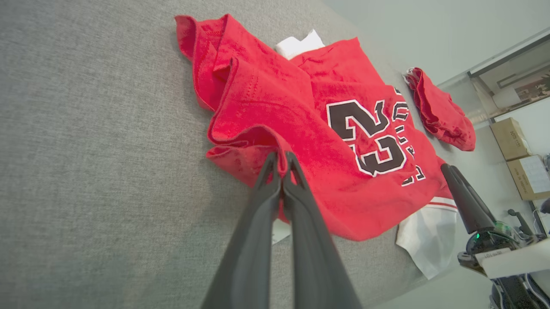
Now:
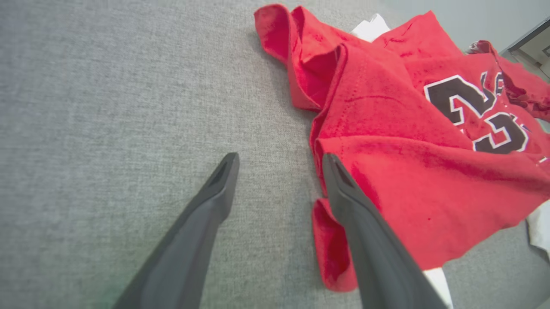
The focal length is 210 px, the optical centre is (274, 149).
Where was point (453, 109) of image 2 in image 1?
[347, 127]
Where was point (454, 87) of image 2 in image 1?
[350, 109]
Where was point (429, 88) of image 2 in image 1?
[330, 107]
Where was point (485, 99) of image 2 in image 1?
[377, 123]
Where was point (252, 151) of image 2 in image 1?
[146, 139]
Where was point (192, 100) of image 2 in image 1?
[98, 89]
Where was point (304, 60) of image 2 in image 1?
[215, 67]
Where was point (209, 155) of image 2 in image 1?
[104, 137]
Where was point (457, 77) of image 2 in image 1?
[354, 101]
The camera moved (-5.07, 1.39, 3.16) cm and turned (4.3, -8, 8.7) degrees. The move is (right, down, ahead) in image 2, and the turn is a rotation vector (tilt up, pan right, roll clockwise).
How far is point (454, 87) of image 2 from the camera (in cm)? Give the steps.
Same point in image 1: (350, 109)
Lens distortion: too large to triangulate
Depth ≈ 17.0 cm
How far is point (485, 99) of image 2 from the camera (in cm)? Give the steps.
Same point in image 1: (377, 123)
Lens distortion: too large to triangulate
Depth ≈ 17.8 cm
